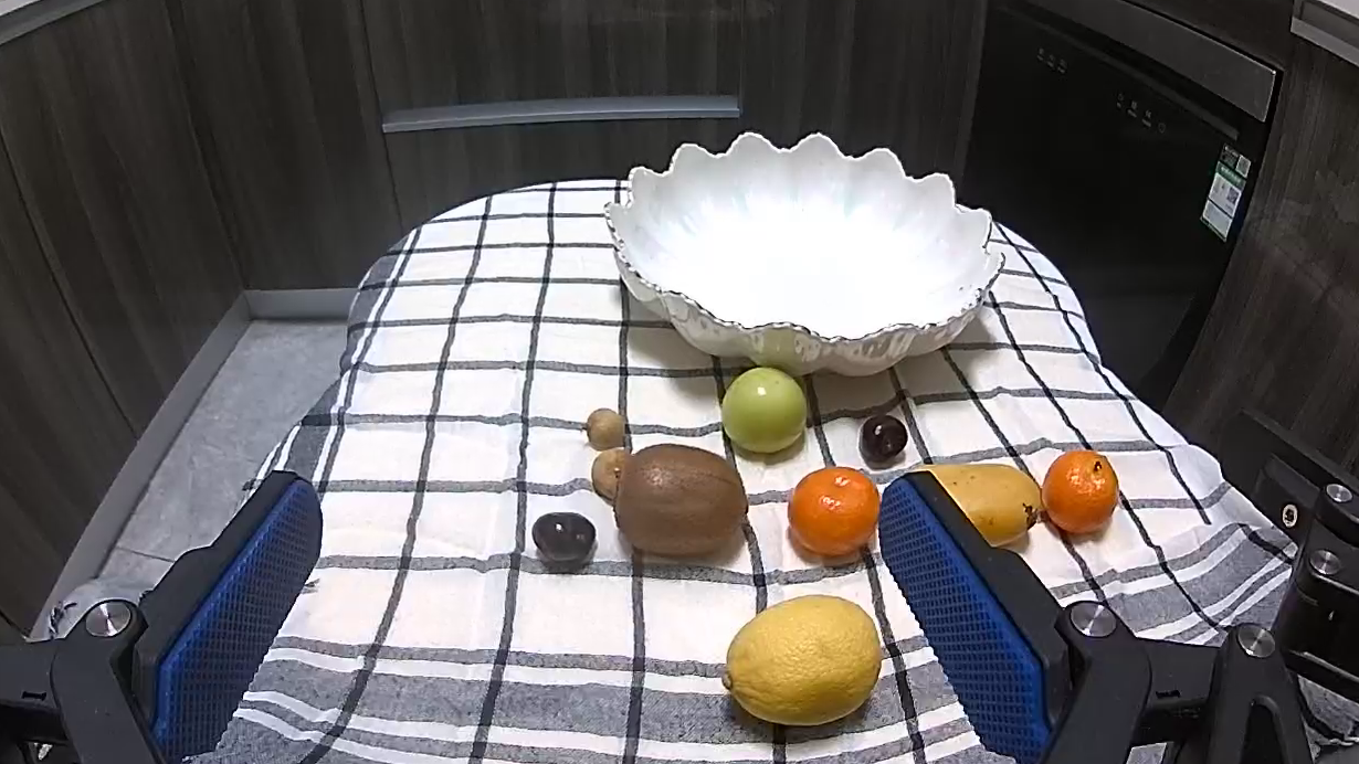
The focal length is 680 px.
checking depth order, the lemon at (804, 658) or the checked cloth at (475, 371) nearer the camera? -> lemon
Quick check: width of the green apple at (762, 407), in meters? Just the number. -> 0.05
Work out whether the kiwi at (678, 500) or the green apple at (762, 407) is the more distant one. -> green apple
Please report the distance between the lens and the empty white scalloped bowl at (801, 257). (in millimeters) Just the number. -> 537
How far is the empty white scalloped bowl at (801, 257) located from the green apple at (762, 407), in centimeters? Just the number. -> 22
